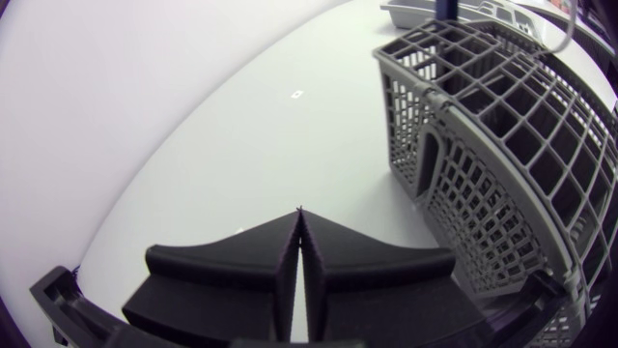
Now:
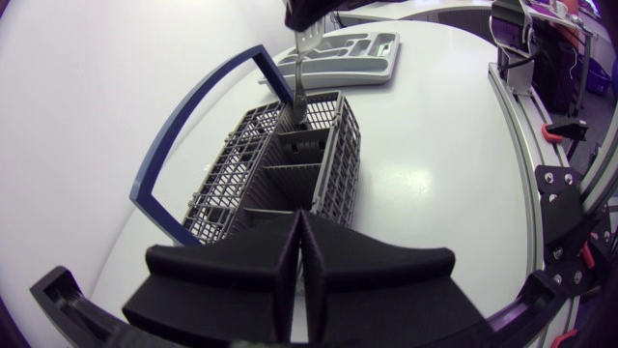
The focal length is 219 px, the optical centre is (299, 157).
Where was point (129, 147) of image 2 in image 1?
[175, 57]
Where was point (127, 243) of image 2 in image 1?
[147, 184]
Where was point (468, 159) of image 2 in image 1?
out of view
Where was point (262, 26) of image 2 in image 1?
out of view
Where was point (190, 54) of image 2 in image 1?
out of view
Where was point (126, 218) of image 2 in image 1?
[152, 149]
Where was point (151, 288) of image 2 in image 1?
on the gripper
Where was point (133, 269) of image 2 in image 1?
[148, 227]
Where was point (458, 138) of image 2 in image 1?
out of view
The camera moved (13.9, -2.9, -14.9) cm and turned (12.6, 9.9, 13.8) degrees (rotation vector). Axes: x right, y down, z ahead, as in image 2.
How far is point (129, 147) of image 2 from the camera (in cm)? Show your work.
Match in image 1: (175, 57)
Lens distortion: too large to triangulate
Depth ≈ 54.2 cm
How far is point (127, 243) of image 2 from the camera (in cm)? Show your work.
Match in image 1: (147, 184)
Lens distortion: too large to triangulate
Depth ≈ 43.4 cm
